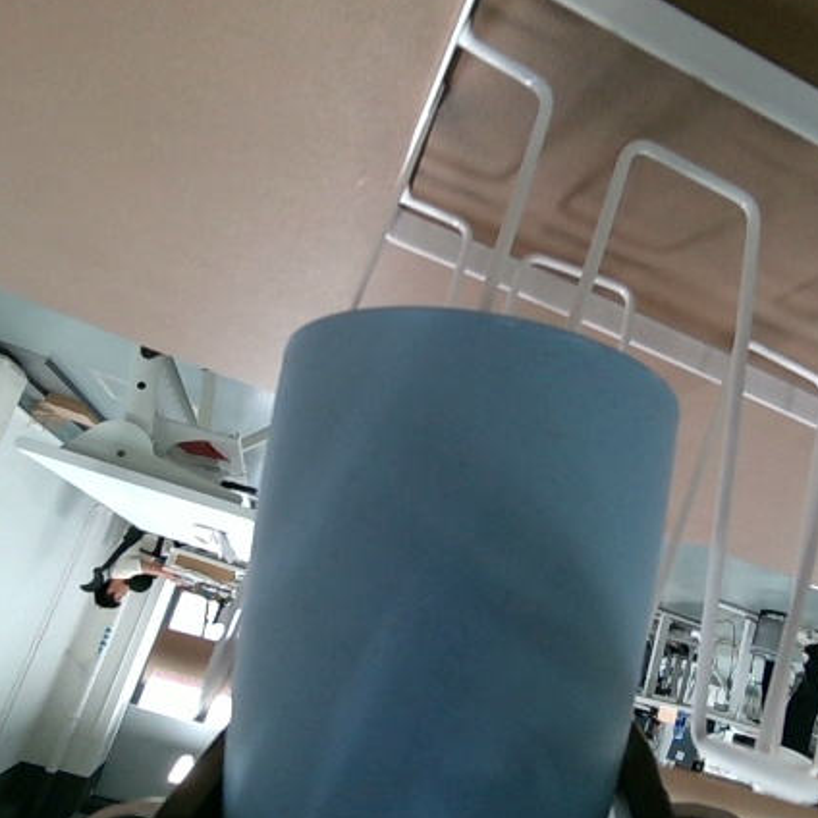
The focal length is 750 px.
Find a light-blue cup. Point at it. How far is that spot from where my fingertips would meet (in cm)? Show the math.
Where the fingertips would meet: at (433, 746), depth: about 16.4 cm
Light-blue cup: at (446, 631), depth: about 10.1 cm
Forward = object depth - fingertip depth = 10.1 - 16.4 = -6.3 cm
Right of the fingertips: about 0.6 cm
Down from the fingertips: about -4.0 cm
Distance = sqrt(forward^2 + right^2 + down^2) = sqrt((-6.3)^2 + 0.6^2 + (-4.0)^2) = 7.5 cm
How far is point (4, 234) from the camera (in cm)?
40.2
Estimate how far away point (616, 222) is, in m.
0.248
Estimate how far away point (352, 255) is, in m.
0.320
